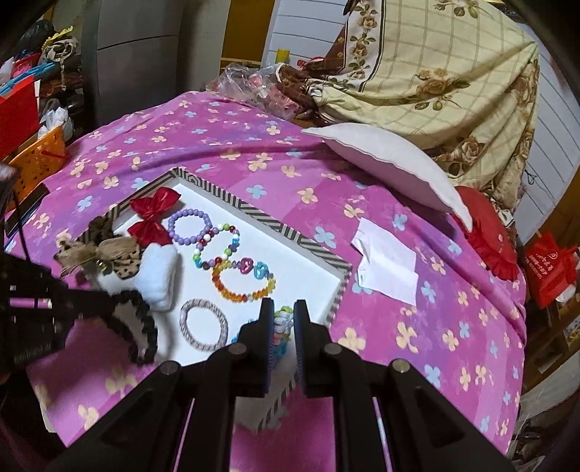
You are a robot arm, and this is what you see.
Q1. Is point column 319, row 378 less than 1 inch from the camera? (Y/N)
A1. N

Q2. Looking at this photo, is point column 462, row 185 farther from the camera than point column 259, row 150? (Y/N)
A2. Y

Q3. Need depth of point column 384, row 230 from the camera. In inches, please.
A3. 15.1 inches

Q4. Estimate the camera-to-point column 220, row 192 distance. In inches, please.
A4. 12.8 inches

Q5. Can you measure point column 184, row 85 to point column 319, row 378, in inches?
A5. 77.0 inches

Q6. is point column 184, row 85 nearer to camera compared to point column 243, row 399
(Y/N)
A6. N

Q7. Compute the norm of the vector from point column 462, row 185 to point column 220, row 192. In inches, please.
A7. 34.5 inches

